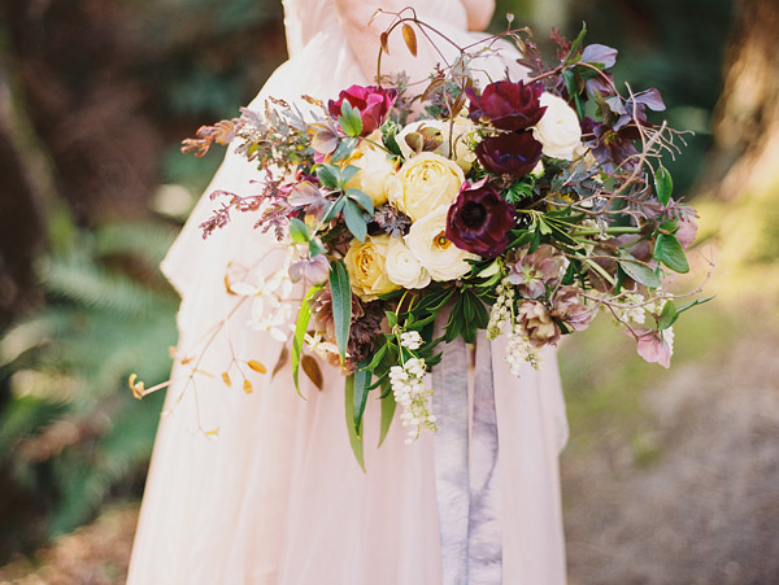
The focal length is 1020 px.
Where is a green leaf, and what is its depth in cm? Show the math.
Pixel: (301, 334)
Edge pixels: (297, 392), (312, 287)
Size in pixels = sqrt((312 - 297)^2 + (392 - 287)^2) = 106 px
Physical size ≈ 9.9 cm
Distance from the camera = focal length * physical size / size in pixels = 1020 * 9.9 / 106 = 95.3 cm
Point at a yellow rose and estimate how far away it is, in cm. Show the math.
Pixel: (425, 184)
Edge pixels: (390, 201), (458, 167)
Size in pixels = sqrt((458 - 390)^2 + (201 - 167)^2) = 76 px
Physical size ≈ 6.6 cm
Distance from the camera = focal length * physical size / size in pixels = 1020 * 6.6 / 76 = 88.6 cm
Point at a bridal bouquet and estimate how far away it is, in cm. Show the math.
Pixel: (464, 217)
Edge pixels: (207, 232), (686, 205)
Size in pixels = sqrt((686 - 207)^2 + (232 - 205)^2) = 480 px
Physical size ≈ 42.7 cm
Distance from the camera = focal length * physical size / size in pixels = 1020 * 42.7 / 480 = 90.7 cm
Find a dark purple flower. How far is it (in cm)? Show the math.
Pixel: (479, 219)
Edge pixels: (475, 183), (486, 257)
Size in pixels = sqrt((486 - 475)^2 + (257 - 183)^2) = 75 px
Physical size ≈ 6.3 cm
Distance from the camera = focal length * physical size / size in pixels = 1020 * 6.3 / 75 = 85.7 cm
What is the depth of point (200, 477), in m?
1.085
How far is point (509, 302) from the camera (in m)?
0.891
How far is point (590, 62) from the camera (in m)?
0.931
